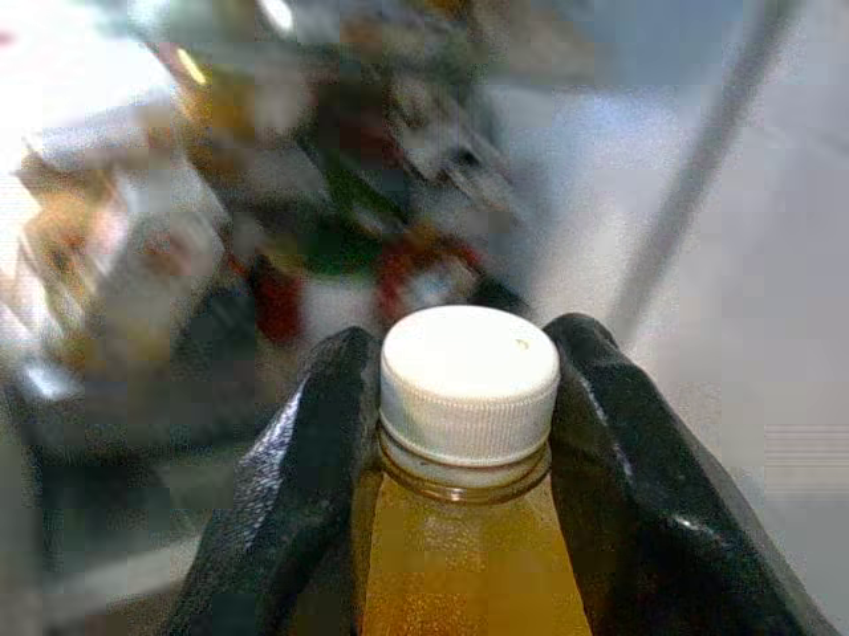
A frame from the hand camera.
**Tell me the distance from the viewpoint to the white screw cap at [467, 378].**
I'd estimate 0.074 m.

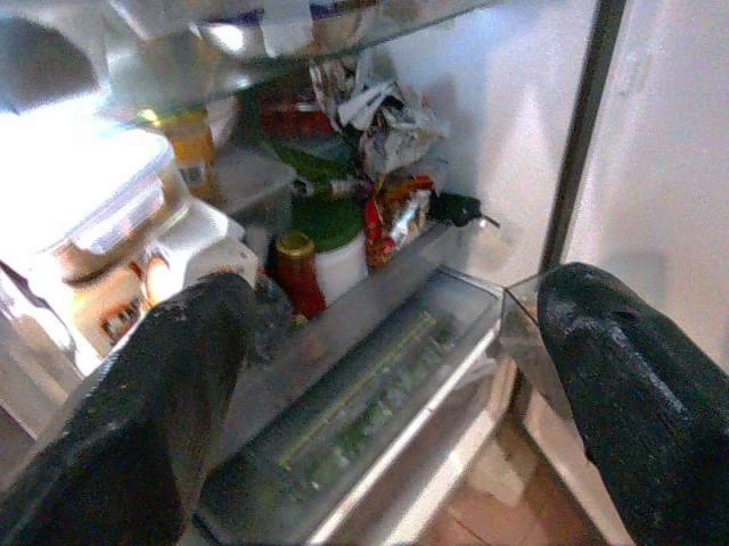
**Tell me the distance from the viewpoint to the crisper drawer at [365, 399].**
I'd estimate 0.560 m.

